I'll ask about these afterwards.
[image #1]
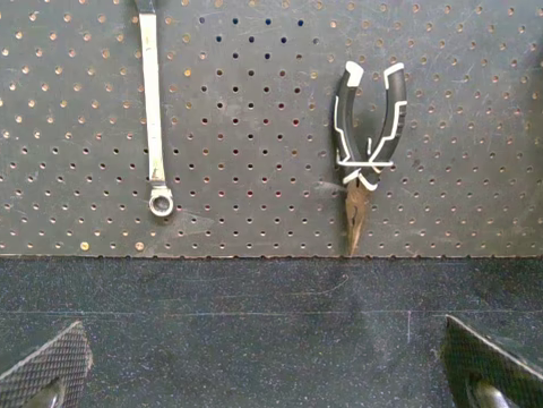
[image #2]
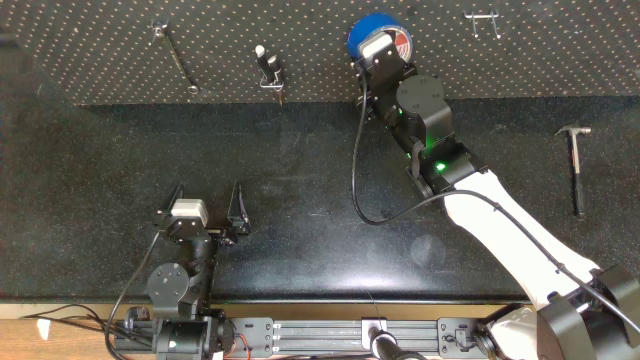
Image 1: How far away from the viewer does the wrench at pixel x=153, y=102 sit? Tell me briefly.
Estimated at 11.5 inches.
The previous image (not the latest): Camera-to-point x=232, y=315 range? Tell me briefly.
Close to 11.6 inches.
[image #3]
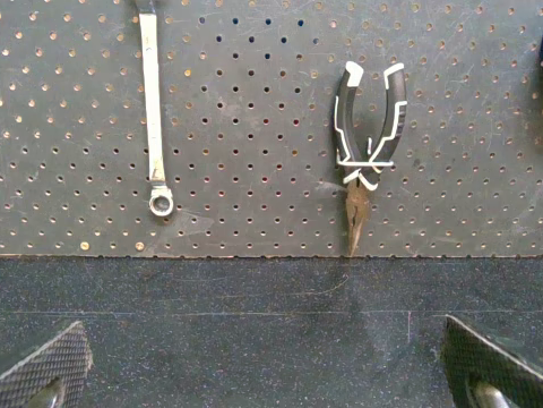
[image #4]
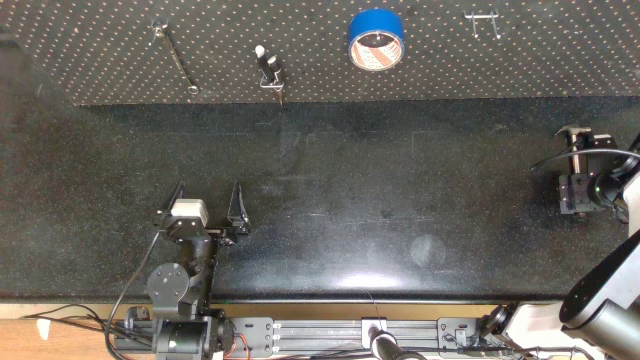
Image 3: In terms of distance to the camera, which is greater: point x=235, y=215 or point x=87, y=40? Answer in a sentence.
It's point x=235, y=215.
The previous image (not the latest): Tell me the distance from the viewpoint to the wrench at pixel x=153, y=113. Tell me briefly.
Approximately 11.7 inches.
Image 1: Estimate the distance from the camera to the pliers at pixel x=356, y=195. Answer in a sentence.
The camera is 13.0 inches from the pliers at pixel x=356, y=195.
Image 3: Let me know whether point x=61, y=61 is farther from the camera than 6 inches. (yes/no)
Yes
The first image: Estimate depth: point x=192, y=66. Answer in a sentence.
The camera is 11.6 inches from point x=192, y=66.
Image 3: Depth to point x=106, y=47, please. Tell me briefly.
11.2 inches.
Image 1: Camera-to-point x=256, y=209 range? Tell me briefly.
About 13.4 inches.
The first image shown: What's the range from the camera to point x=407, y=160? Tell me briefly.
Estimated at 13.2 inches.
